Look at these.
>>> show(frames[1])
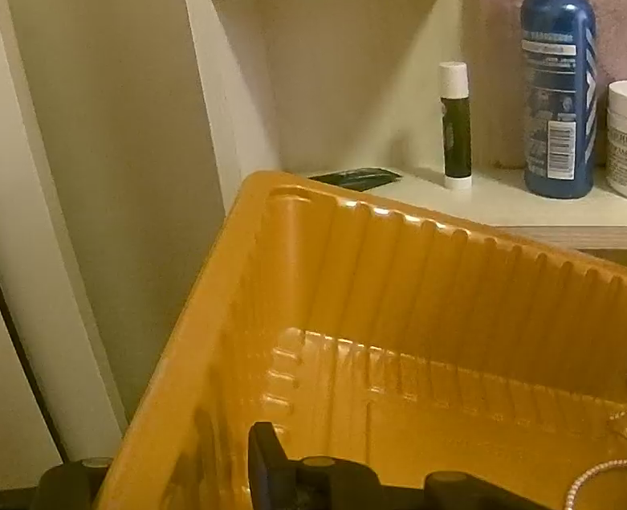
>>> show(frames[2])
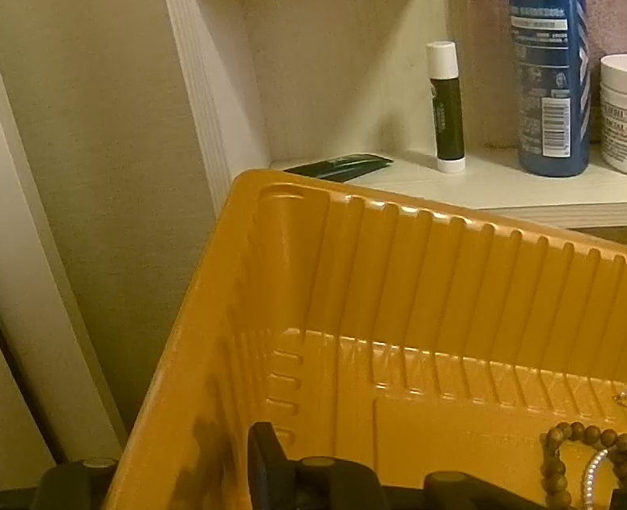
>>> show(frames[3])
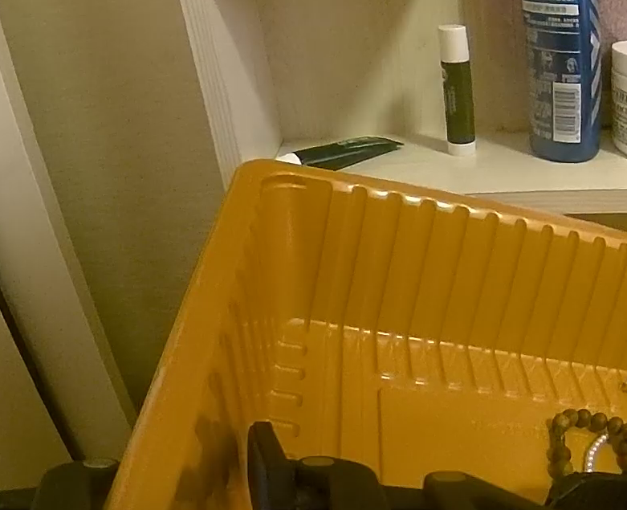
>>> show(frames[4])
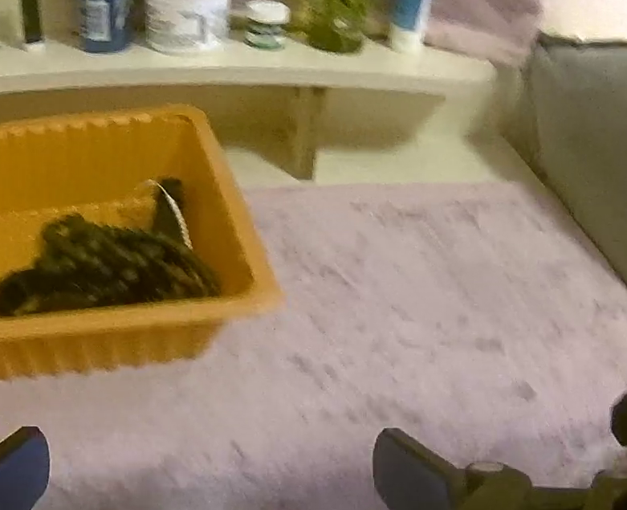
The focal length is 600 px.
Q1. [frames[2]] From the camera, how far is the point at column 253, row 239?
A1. Approx. 22.5 cm

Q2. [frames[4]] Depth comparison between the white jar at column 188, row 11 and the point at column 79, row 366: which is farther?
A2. The white jar at column 188, row 11

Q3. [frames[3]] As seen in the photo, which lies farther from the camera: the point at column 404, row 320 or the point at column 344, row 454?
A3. The point at column 404, row 320

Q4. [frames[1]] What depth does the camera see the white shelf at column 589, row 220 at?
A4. Approx. 29.0 cm

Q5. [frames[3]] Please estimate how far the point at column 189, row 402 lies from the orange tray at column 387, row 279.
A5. Approx. 15.7 cm

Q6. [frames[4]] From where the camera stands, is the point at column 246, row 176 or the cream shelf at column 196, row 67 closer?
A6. The cream shelf at column 196, row 67

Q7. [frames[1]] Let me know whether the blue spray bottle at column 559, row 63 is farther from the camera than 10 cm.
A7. Yes

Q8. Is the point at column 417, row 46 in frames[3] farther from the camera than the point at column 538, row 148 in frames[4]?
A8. No

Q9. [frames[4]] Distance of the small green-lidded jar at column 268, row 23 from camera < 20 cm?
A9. No

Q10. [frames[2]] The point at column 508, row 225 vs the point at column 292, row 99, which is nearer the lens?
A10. The point at column 508, row 225

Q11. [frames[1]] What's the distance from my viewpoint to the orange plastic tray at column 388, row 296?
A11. Approx. 28.1 cm

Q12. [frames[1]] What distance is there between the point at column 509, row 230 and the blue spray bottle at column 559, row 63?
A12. Approx. 9.0 cm

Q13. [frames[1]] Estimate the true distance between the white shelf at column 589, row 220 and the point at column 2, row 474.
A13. Approx. 44.8 cm

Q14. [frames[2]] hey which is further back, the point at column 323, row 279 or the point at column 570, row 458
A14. The point at column 323, row 279

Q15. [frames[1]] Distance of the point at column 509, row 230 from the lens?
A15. Approx. 29.2 cm

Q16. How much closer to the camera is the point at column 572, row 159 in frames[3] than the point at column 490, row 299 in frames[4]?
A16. 10.4 cm

